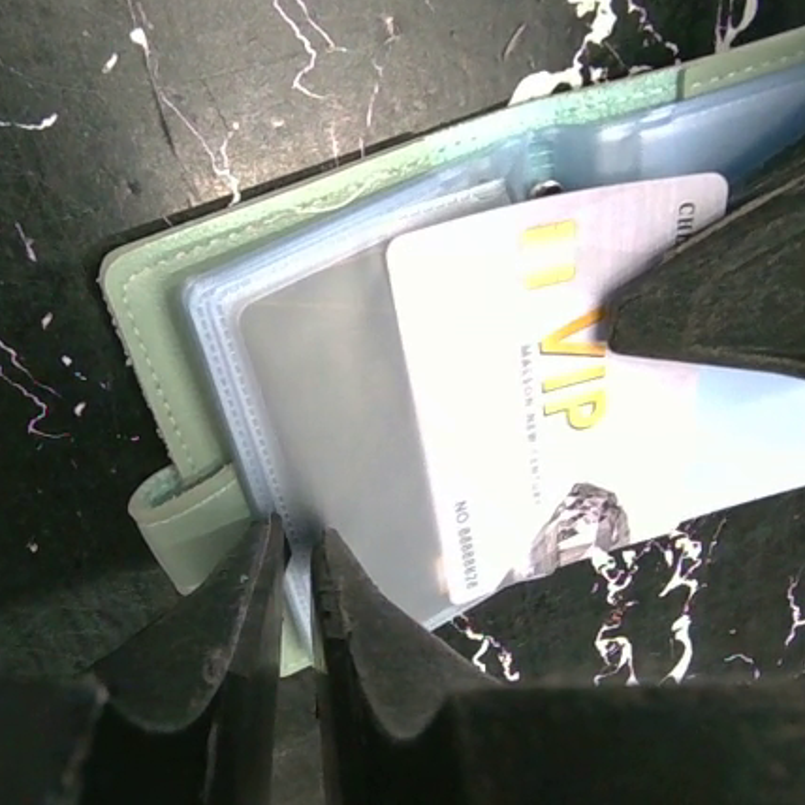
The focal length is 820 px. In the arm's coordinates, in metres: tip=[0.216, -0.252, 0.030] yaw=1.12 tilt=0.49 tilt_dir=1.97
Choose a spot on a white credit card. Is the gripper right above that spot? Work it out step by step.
White credit card: pixel (593, 446)
Going straight down, the gripper lands at: (285, 525)
Offset right in the picture ≈ 0.063 m
Offset up in the picture ≈ 0.008 m
Picture right, in the arm's axes = (cos(yaw), sin(yaw)) = (cos(1.12), sin(1.12)) = (0.436, 0.900)
Picture up, in the arm's axes = (-sin(yaw), cos(yaw)) = (-0.900, 0.436)
Move = offset right × picture right + offset up × picture up = 0.063 × (0.436, 0.900) + 0.008 × (-0.900, 0.436) = (0.020, 0.060) m
Target = tip + move = (0.216, -0.252) + (0.020, 0.060) = (0.236, -0.192) m
Length of the move = √(0.020² + 0.060²) = 0.063 m
Lined up (within 0.02 m)? 0.063 ≥ 0.02, so no
